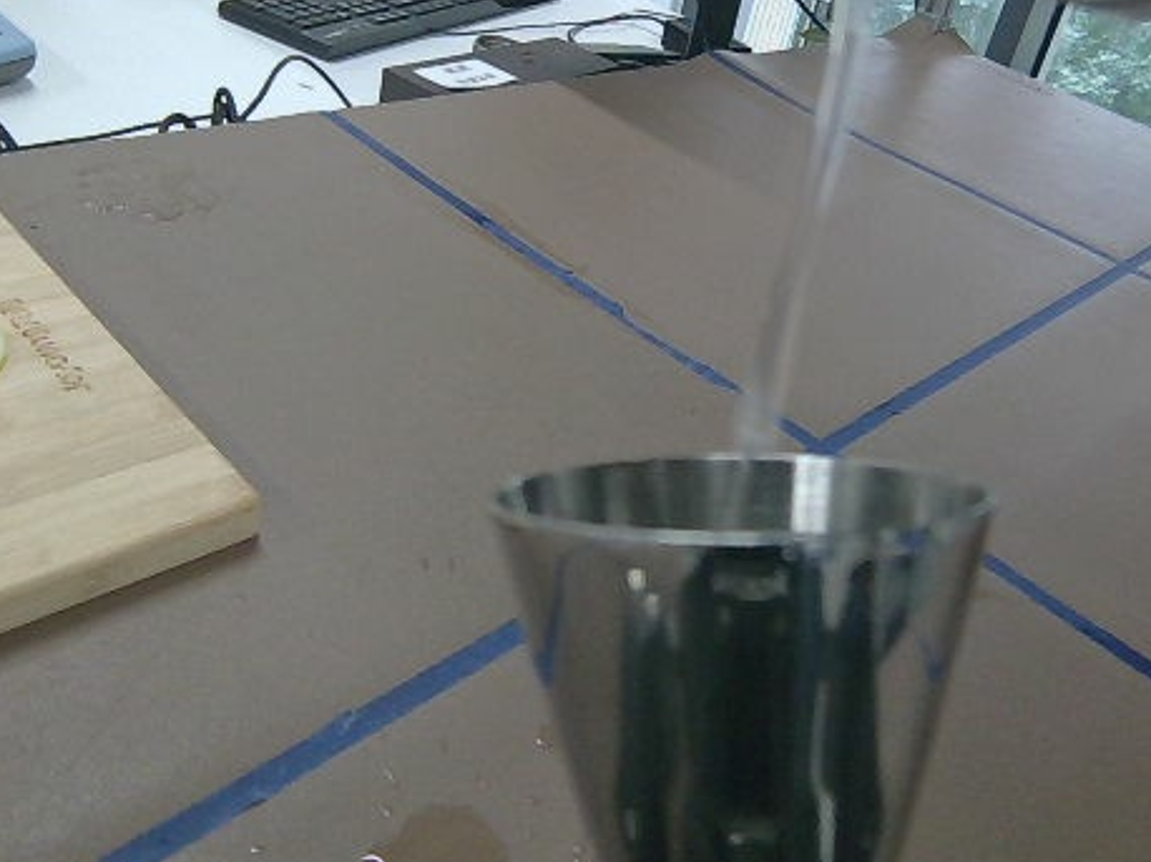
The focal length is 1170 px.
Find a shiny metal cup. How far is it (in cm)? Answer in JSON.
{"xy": [742, 621], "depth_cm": 9.4}
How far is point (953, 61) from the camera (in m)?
1.239
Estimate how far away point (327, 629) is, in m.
0.383
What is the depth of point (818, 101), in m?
1.000
